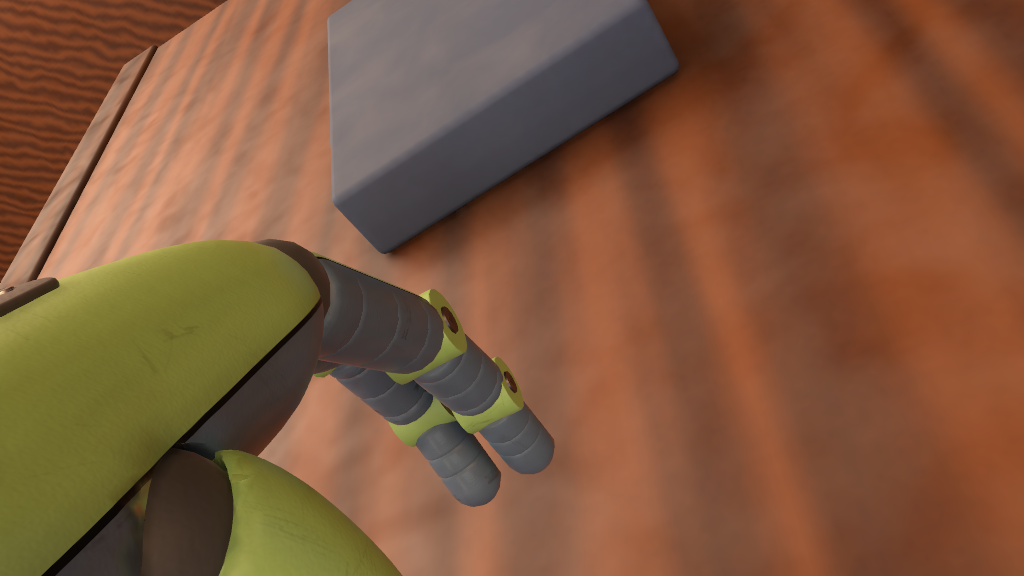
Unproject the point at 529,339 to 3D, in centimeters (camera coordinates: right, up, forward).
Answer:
(0.6, -1.9, 31.2)

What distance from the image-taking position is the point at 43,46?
189.0cm

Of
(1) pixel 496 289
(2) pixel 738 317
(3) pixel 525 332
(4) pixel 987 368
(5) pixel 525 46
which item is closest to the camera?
(4) pixel 987 368

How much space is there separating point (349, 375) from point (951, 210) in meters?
0.179

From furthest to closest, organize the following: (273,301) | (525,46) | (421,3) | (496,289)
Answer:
(421,3), (525,46), (496,289), (273,301)

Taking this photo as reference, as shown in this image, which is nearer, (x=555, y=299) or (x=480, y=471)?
(x=480, y=471)

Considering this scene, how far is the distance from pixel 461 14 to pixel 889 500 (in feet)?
1.034

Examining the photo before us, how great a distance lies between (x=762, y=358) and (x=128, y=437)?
0.208m

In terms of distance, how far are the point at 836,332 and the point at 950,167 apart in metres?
0.066

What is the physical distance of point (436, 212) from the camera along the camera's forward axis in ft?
1.277

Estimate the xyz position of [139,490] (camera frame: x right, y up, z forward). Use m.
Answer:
(-0.032, -0.017, 0.072)

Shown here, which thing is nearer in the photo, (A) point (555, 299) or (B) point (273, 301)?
(B) point (273, 301)

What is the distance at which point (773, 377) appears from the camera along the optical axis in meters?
0.246

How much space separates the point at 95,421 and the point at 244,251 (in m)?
0.046

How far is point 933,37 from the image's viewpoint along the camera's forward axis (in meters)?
0.300

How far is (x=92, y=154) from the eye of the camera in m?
0.768

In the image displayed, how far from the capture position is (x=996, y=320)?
0.221m

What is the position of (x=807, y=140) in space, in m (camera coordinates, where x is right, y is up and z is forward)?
(0.104, 0.052, 0.300)

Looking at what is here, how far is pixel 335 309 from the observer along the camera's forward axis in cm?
13.6

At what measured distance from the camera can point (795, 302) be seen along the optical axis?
259mm

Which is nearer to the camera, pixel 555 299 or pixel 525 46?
pixel 555 299

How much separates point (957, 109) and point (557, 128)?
0.521 feet

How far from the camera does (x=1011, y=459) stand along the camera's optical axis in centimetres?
19.8
